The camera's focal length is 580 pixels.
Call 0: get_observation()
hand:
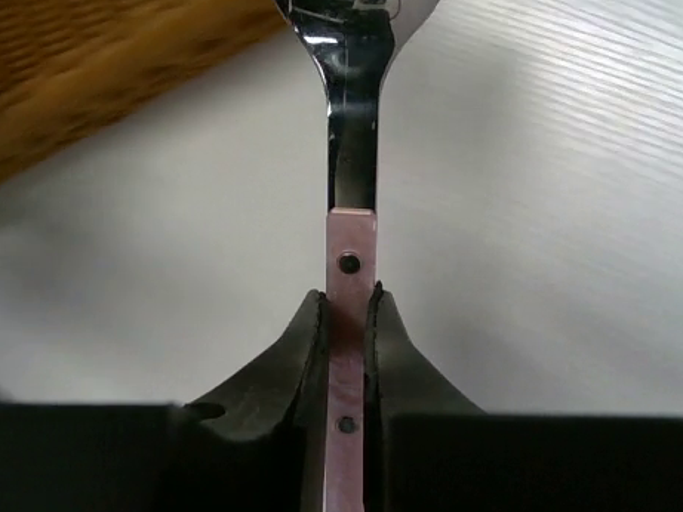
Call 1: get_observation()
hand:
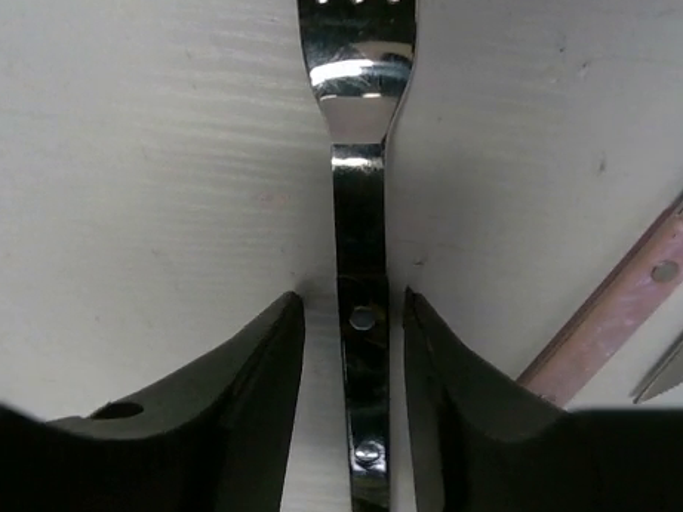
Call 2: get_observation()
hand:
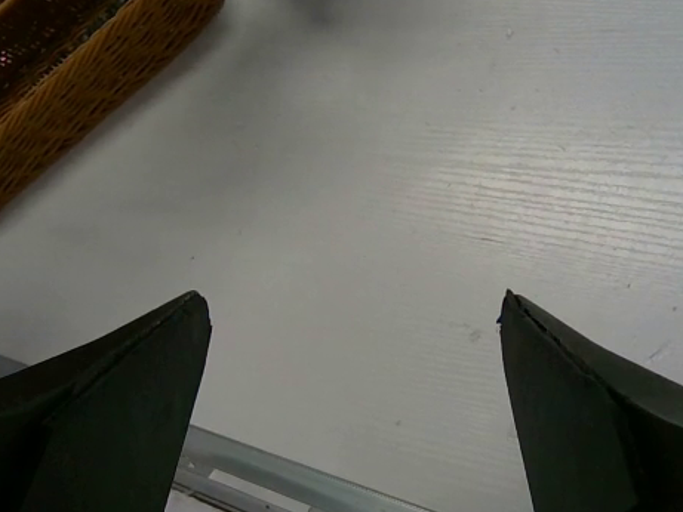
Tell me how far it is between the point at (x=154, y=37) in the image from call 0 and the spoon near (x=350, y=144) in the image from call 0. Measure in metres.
0.133
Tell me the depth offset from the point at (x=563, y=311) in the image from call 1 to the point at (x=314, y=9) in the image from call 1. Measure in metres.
-0.029
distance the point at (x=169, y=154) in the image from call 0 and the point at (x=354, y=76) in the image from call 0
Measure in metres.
0.199
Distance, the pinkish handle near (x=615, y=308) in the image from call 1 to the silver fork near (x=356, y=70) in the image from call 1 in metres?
0.085
